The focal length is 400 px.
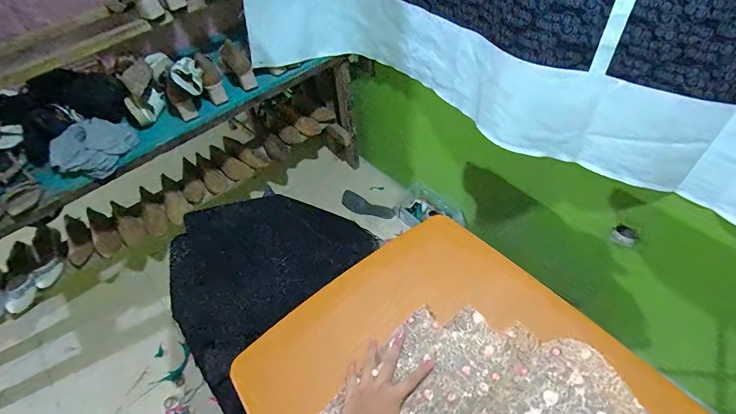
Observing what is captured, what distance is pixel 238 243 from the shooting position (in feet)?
2.992

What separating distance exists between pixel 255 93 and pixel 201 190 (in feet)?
1.394

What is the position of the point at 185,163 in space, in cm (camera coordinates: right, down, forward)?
(-70.4, -16.9, 153.8)

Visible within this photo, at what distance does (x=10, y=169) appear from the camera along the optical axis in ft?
3.229

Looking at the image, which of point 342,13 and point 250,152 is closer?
point 342,13

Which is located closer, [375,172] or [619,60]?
[619,60]

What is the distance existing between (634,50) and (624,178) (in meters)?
0.296

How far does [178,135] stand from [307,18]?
1.714 feet

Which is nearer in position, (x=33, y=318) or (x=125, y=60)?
(x=125, y=60)

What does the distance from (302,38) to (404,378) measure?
1.072 m

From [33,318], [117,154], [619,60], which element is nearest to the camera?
[619,60]

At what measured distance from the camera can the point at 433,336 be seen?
1.926 ft

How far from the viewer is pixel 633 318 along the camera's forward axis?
4.166 feet

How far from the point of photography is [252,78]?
1238mm

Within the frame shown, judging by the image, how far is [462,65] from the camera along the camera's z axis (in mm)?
1014

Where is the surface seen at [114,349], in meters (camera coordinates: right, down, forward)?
(-0.861, 0.483, 1.358)

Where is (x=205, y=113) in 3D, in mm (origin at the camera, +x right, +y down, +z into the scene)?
(-493, -283, 1209)

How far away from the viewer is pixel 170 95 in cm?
116.8

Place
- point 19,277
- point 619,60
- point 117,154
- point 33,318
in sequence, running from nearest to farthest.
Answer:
point 619,60
point 117,154
point 19,277
point 33,318

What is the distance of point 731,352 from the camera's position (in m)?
1.034

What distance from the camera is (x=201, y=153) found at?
1559 millimetres

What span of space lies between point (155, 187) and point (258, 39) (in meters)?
0.712

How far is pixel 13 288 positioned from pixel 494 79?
4.789ft
